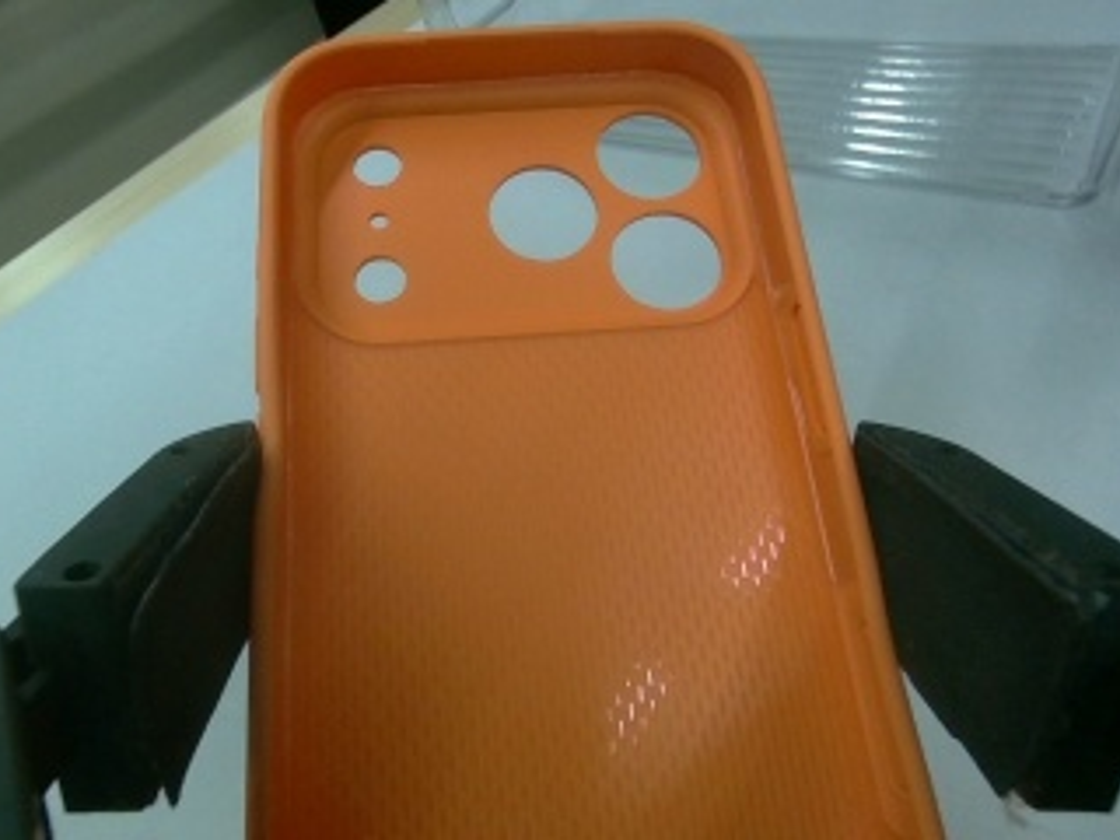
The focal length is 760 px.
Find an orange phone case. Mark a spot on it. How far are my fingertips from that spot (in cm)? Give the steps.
Where the fingertips would meet: at (550, 464), depth: about 11.2 cm
Orange phone case: at (575, 642), depth: about 8.4 cm
Ahead = object depth - fingertip depth = 8.4 - 11.2 = -2.8 cm
Right of the fingertips: about 0.0 cm
Down from the fingertips: about 1.8 cm
Straight-line distance = sqrt(ahead^2 + right^2 + down^2) = sqrt((-2.8)^2 + 0.0^2 + 1.8^2) = 3.3 cm
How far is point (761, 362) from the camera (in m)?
0.10
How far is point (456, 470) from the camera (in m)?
0.09
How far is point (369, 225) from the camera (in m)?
0.10
